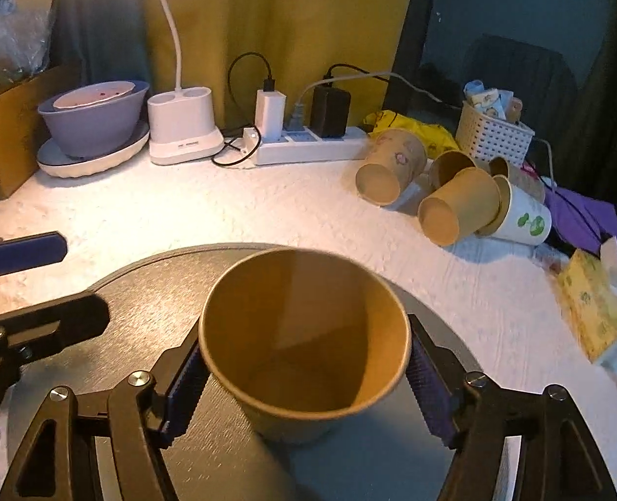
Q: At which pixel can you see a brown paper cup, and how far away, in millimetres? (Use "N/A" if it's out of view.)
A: (307, 348), 153 millimeters
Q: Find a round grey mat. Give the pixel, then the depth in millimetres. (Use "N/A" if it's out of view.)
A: (155, 290), 198 millimeters
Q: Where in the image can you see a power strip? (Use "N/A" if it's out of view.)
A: (307, 143)
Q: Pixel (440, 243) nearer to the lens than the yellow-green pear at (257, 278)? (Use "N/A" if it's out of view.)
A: N/A
